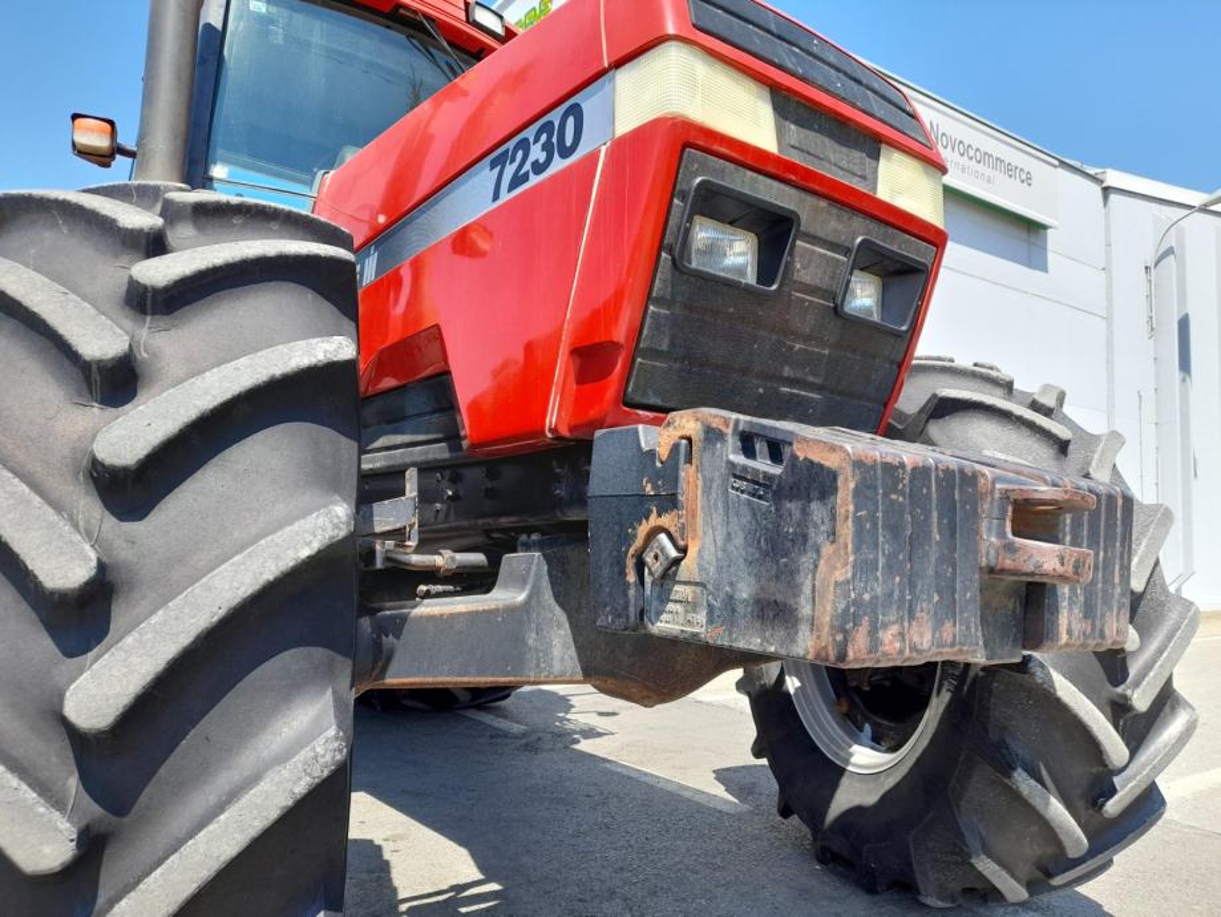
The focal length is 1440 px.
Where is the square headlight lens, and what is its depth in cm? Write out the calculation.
Pixel: (723, 250)
Opposite edges: (687, 233), (757, 269)
Size in the image = sqrt((757 - 687)^2 + (269 - 233)^2) = 79 px
Physical size ≈ 15.0 cm
Distance = focal length * physical size / size in the image = 1440 * 15.0 / 79 = 273.4 cm
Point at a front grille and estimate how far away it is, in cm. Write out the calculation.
Pixel: (768, 326)
Opposite edges: (641, 331), (930, 265)
Size in the image = sqrt((930 - 641)^2 + (331 - 265)^2) = 296 px
Physical size ≈ 58.4 cm
Distance = focal length * physical size / size in the image = 1440 * 58.4 / 296 = 284.1 cm
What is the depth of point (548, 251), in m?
2.738
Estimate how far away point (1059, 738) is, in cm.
316.9
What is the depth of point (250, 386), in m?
2.298
